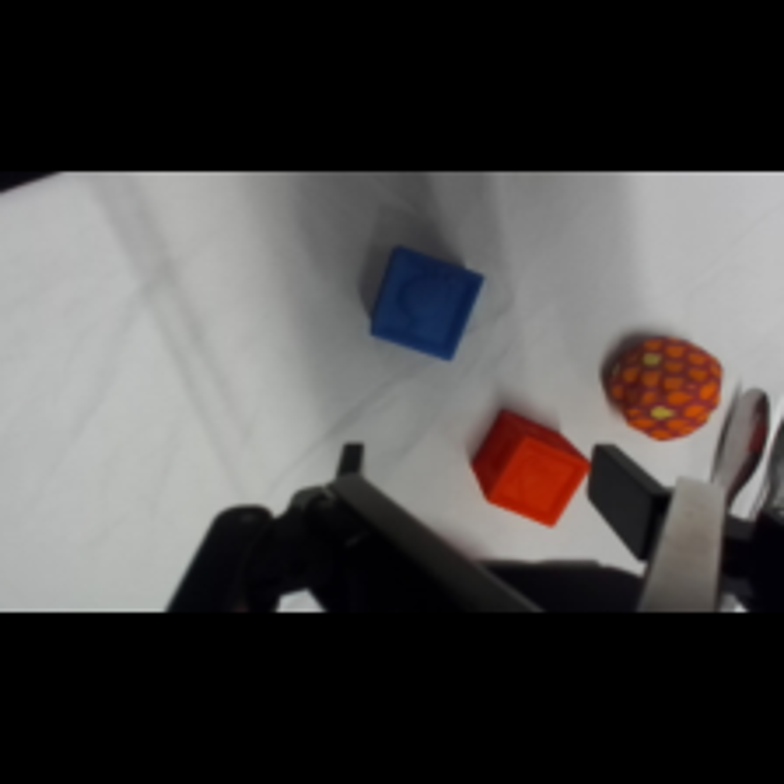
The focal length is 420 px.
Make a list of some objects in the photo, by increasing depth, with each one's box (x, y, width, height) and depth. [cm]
- blue cube: [371, 248, 112, 112]; 26.0 cm
- orange patterned ball: [609, 340, 112, 101]; 28.5 cm
- red cube: [472, 410, 116, 118]; 29.4 cm
- metal spoon: [710, 388, 60, 120]; 33.6 cm

